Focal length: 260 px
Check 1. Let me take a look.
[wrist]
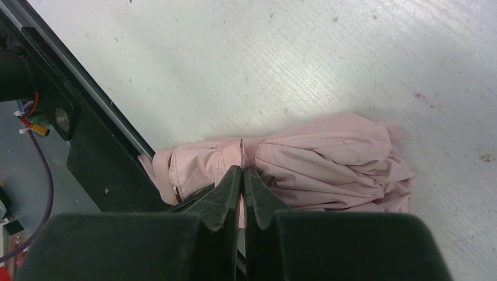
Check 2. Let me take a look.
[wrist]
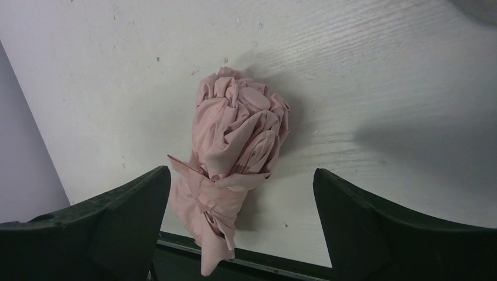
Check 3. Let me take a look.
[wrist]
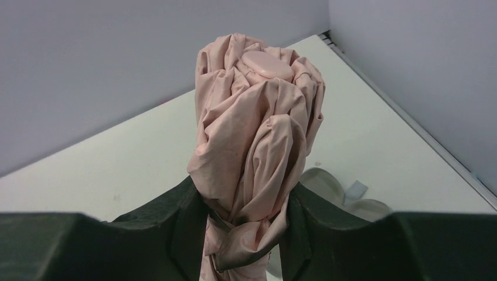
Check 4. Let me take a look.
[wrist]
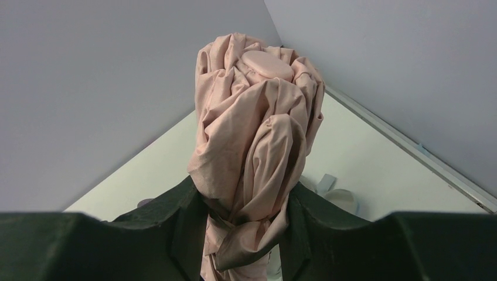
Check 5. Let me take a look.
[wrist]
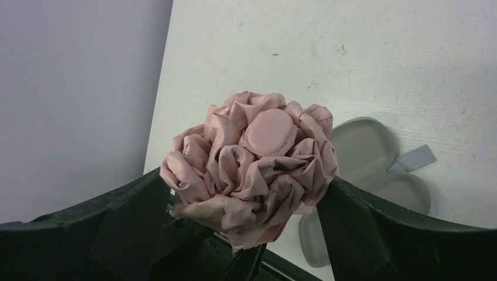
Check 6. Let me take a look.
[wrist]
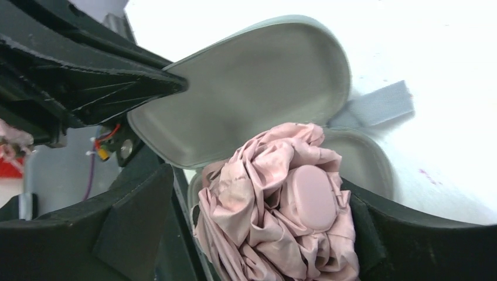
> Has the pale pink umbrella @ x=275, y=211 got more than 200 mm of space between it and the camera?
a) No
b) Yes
a)
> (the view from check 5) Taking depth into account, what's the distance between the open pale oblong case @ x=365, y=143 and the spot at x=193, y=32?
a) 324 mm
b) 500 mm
b)
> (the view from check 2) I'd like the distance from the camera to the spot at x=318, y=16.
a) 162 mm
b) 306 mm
a)
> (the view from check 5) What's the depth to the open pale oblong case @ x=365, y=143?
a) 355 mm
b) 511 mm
a)
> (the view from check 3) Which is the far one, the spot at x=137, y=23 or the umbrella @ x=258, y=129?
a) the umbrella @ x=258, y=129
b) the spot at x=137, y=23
b)
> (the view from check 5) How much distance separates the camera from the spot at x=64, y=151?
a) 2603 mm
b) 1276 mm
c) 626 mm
c)
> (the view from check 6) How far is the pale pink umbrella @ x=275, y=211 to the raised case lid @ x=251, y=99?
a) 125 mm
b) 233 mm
a)
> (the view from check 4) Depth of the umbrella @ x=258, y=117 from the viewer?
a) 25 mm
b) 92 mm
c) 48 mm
b)
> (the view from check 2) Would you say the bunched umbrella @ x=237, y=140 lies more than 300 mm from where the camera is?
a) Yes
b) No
b)
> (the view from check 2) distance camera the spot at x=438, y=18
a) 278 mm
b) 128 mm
b)
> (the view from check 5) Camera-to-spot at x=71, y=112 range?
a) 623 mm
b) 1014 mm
a)
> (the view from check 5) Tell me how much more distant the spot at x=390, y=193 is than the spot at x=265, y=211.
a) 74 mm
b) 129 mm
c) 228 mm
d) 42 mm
c)
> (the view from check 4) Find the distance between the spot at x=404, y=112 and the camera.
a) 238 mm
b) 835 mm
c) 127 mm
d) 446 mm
d)
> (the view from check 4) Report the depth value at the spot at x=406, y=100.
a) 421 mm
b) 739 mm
a)
